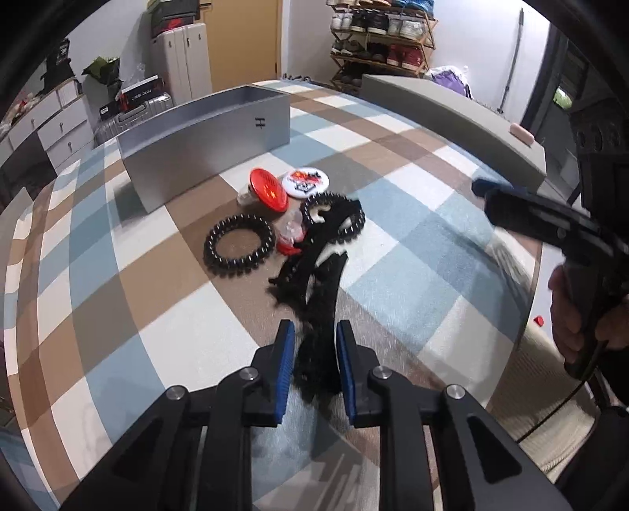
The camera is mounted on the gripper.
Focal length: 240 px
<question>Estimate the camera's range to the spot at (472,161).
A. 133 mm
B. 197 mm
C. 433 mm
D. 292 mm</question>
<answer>D. 292 mm</answer>
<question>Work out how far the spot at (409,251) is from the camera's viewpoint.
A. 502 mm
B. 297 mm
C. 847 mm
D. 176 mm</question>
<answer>D. 176 mm</answer>
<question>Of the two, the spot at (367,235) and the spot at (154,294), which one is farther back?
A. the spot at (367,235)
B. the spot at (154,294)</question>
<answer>A. the spot at (367,235)</answer>
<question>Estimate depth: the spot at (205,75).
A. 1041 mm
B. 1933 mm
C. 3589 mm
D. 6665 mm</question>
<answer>A. 1041 mm</answer>
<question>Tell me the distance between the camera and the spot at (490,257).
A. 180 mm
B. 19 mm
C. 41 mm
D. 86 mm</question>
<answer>A. 180 mm</answer>
